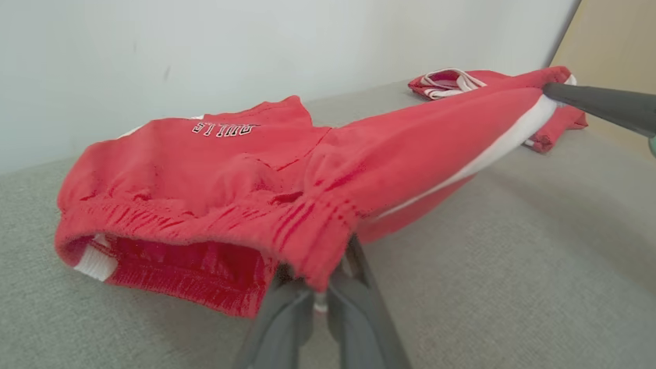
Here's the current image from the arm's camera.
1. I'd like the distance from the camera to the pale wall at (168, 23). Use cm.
46.1
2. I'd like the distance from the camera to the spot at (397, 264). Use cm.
27.2
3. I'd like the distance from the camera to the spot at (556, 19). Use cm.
116.2
